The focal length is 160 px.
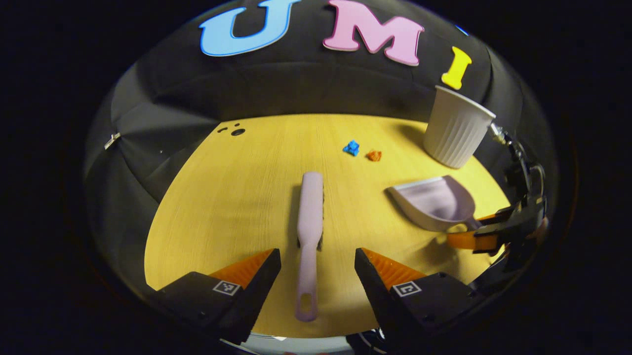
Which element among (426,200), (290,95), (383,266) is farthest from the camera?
(290,95)

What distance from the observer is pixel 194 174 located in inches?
13.61

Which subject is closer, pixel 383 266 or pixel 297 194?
pixel 383 266

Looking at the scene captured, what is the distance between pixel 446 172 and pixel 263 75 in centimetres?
72.0

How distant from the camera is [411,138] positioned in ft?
1.589

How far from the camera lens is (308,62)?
404 mm

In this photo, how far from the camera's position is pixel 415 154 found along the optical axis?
0.410 m

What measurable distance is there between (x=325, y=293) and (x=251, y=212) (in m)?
0.202

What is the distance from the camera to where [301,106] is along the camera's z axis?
57.1cm

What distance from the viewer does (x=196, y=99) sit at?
17.14 inches

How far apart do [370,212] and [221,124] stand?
72.2 cm

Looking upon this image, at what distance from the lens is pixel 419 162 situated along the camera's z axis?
0.382m

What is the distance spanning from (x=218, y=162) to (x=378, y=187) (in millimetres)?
417

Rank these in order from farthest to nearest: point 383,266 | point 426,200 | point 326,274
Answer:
1. point 426,200
2. point 326,274
3. point 383,266

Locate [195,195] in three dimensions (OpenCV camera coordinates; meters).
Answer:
(-0.284, 0.040, 0.292)

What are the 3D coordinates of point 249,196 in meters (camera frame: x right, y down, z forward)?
(-0.134, 0.037, 0.299)

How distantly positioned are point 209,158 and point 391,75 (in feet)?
2.375

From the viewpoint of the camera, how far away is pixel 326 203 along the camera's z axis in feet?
0.948

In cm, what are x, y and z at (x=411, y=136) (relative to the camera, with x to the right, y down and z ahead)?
(35.7, -18.8, 49.5)

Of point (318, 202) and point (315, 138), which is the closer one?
point (318, 202)

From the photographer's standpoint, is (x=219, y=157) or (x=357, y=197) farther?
(x=219, y=157)

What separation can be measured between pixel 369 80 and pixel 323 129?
11.93 inches

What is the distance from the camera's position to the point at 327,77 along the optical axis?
1.522 feet
